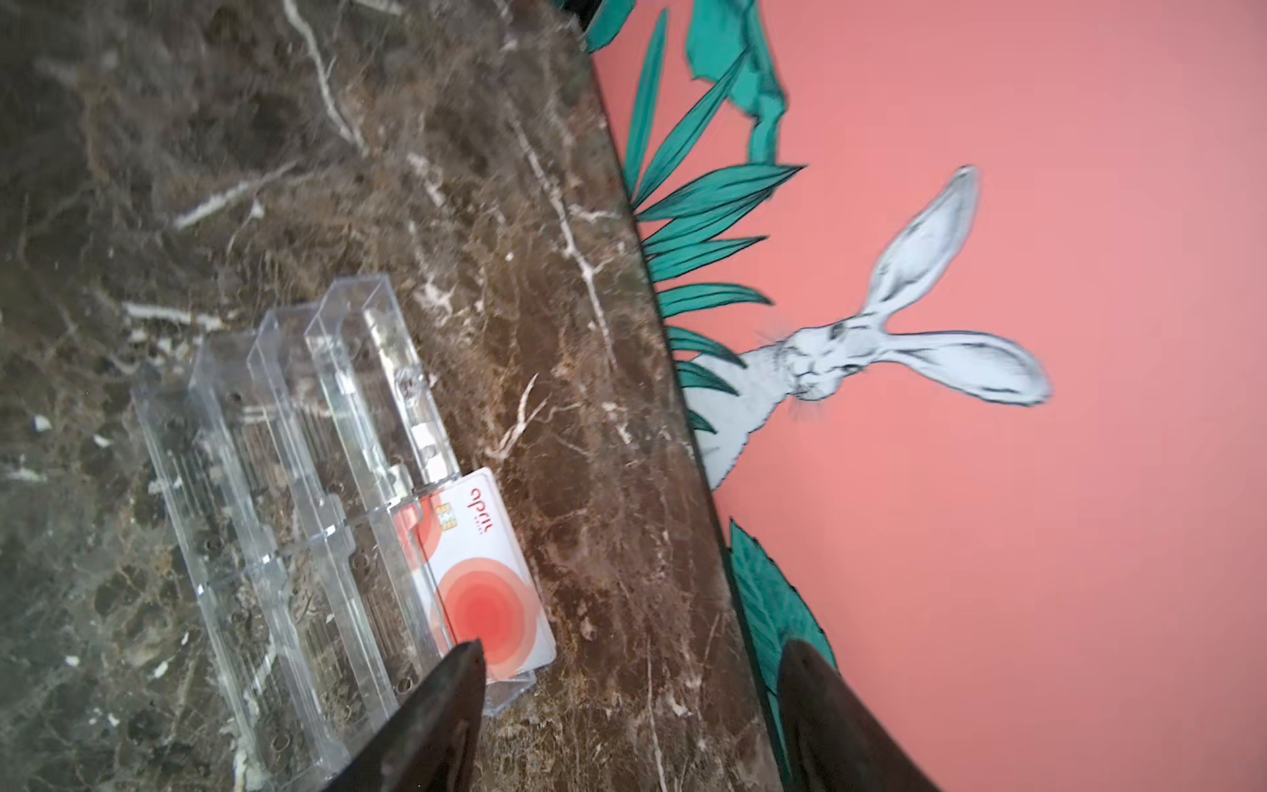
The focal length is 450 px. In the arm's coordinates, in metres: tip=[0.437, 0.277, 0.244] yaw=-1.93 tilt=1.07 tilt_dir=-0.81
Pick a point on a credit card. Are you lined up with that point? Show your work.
Credit card: at (480, 575)
Where the gripper would land if it went straight down: (380, 646)
Offset right in the image: about 0.016 m
Offset up in the image: about 0.028 m
Image right, in the arm's axes = (cos(yaw), sin(yaw)) = (cos(-1.93), sin(-1.93)) = (-0.352, -0.936)
Image up, in the arm's axes = (-sin(yaw), cos(yaw)) = (0.936, -0.352)
Move = offset right * image right + offset up * image up = 0.016 * (-0.352, -0.936) + 0.028 * (0.936, -0.352) = (0.021, -0.025) m
New position = tip + move = (0.437, 0.277) + (0.021, -0.025) = (0.458, 0.252) m
Length of the move = sqrt(0.021^2 + (-0.025)^2) = 0.033 m
Lined up (within 0.02 m)? 0.033 >= 0.02, so no
